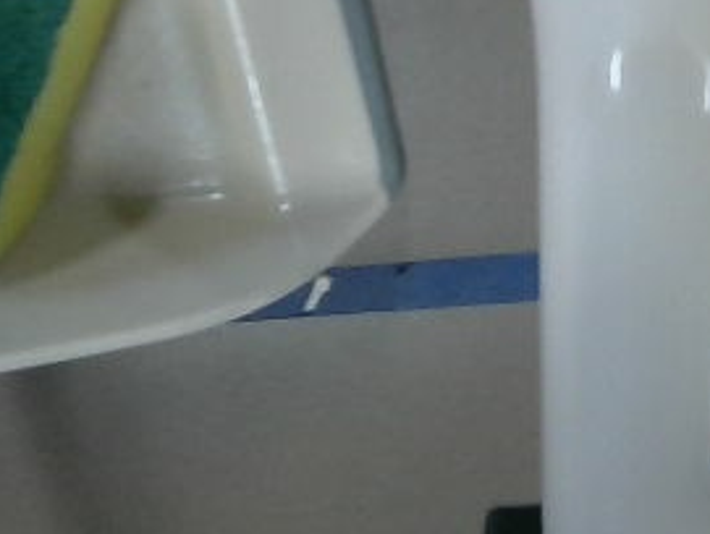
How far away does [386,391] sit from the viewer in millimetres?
238

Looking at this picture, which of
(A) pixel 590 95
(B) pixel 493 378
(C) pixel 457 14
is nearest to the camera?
(A) pixel 590 95

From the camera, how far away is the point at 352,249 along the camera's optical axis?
226 mm

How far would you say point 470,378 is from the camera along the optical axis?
0.234 metres

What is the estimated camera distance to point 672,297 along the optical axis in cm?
12.7

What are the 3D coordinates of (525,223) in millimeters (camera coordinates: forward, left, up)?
(218, -31, 8)

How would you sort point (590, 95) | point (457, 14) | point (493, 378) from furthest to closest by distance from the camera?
1. point (493, 378)
2. point (457, 14)
3. point (590, 95)

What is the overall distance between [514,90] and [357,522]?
0.096 metres

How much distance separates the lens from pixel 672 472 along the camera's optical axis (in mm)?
130

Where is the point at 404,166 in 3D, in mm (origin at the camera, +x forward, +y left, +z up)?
(216, -9, 18)

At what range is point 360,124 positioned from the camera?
0.211m

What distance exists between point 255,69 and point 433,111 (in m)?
0.031

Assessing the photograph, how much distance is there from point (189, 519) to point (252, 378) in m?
0.036

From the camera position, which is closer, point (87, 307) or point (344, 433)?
point (87, 307)

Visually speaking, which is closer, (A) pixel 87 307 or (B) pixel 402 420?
(A) pixel 87 307

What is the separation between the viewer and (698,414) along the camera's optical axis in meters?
0.129

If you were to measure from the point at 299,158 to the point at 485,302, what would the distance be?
4.4 centimetres

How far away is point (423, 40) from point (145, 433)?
0.097 m

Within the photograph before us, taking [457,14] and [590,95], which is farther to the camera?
[457,14]

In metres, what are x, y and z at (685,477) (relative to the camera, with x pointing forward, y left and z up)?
(0.129, -0.035, -0.023)

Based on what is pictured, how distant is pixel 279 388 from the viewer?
0.240 metres

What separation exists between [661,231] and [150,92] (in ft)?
0.369

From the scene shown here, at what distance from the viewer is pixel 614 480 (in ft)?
0.429
